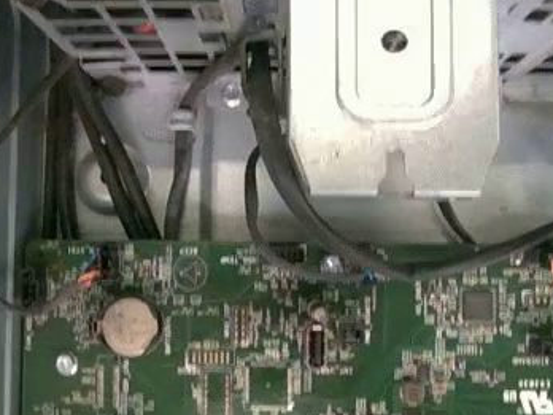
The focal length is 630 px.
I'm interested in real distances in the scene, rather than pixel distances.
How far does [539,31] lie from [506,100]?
5.7 centimetres

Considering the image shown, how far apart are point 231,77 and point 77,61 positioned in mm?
56

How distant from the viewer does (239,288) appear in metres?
0.224

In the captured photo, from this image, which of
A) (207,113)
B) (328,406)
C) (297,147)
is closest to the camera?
(297,147)

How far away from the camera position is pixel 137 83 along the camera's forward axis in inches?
9.62

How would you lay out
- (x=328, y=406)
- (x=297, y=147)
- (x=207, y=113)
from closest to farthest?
(x=297, y=147) → (x=328, y=406) → (x=207, y=113)

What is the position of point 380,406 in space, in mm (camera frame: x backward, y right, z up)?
(-221, 37, -70)

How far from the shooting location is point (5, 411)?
0.702ft

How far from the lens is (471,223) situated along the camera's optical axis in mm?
238

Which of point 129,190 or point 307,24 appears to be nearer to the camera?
point 307,24

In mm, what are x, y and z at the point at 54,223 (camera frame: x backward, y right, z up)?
(-237, -84, -6)

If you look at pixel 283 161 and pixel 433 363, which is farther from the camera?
pixel 433 363

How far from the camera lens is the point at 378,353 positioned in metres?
0.222

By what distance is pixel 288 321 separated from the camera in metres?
0.223

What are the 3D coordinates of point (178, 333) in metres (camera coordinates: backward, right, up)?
(-0.223, -0.035, -0.045)

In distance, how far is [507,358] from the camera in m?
0.222

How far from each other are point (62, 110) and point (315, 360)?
0.436 feet

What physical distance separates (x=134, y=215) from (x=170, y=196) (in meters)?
0.015

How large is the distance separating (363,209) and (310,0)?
0.351 feet

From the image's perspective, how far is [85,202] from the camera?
0.794ft

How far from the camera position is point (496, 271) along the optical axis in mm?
224

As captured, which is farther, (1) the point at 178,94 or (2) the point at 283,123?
(1) the point at 178,94

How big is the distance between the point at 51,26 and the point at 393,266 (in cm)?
12.7
